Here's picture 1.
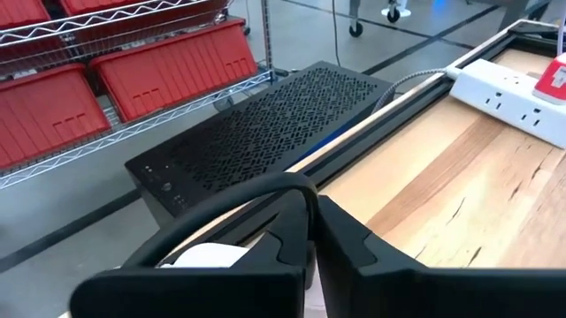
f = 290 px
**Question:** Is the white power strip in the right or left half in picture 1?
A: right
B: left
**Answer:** A

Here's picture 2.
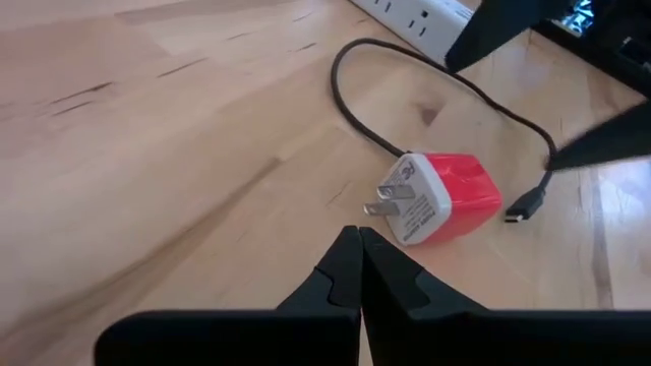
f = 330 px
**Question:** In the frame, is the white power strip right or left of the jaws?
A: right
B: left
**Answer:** A

